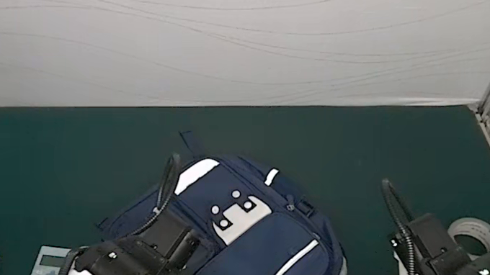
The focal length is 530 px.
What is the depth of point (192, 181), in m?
1.024
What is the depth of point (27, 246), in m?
0.994
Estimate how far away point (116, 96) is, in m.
1.245
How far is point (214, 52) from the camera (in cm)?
115.6
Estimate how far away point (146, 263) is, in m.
0.630
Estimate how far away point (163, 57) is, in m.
1.159
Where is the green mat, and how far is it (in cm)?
(17, 150), 120.2 cm
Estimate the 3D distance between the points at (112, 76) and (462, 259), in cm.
84.3
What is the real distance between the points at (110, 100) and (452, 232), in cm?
80.3
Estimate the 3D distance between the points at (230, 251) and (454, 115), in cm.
68.6
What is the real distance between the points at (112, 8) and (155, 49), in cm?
12.4
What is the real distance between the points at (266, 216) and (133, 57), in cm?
46.7
